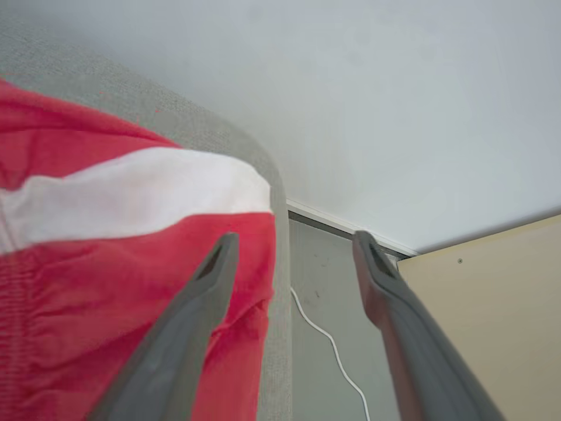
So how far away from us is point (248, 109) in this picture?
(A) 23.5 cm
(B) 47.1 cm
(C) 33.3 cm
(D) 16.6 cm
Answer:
(B) 47.1 cm
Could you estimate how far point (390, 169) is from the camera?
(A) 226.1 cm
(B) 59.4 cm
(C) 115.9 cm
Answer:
(B) 59.4 cm
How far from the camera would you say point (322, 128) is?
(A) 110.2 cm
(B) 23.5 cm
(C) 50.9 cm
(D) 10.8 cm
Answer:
(C) 50.9 cm
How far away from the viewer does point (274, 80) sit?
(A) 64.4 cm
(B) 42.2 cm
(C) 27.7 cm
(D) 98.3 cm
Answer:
(B) 42.2 cm
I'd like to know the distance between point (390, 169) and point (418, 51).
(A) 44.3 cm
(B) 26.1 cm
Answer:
(B) 26.1 cm
